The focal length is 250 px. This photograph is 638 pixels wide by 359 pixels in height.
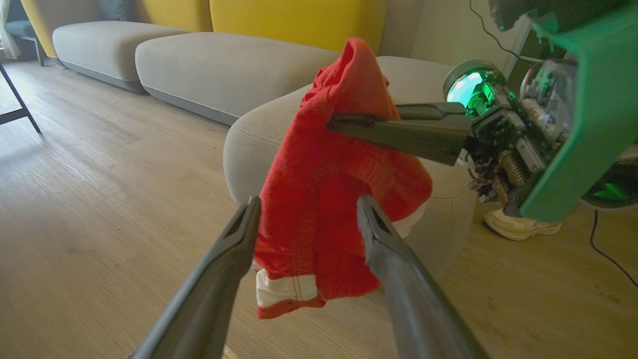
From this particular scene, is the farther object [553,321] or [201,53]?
[201,53]

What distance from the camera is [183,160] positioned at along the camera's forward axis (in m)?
1.01

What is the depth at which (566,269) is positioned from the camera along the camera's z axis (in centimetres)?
68.6

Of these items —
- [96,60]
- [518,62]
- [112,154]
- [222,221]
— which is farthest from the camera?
[96,60]

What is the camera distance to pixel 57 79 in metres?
1.71

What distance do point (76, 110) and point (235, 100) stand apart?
40.89 inches

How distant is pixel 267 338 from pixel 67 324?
0.45 metres

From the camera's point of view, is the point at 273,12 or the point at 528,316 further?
the point at 273,12

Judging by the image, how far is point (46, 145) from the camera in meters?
1.04

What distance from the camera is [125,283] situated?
23.27 inches

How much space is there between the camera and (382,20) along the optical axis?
129.0 cm

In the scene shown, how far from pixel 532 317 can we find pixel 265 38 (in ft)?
5.53

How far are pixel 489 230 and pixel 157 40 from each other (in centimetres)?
175.1

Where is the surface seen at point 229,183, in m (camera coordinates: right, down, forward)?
(-0.229, 0.032, 0.646)

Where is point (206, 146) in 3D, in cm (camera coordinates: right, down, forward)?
(-50.0, -11.5, 110.6)

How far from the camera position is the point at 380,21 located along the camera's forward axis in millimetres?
1277

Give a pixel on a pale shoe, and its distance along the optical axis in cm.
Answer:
(518, 227), 74.2 cm

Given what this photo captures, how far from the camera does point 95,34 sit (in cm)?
146.5
